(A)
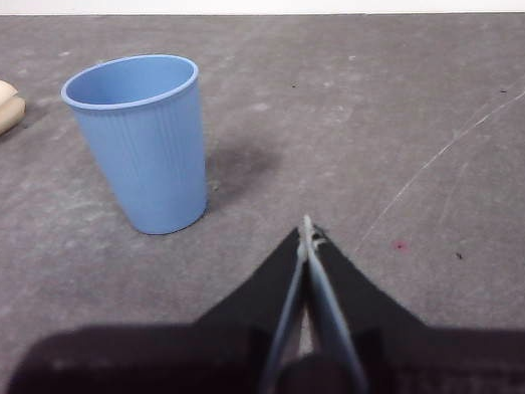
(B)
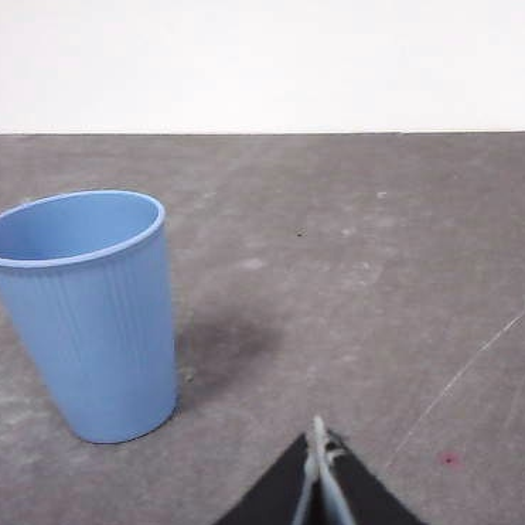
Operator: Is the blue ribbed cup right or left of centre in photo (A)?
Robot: left
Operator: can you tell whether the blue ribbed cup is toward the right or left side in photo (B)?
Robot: left
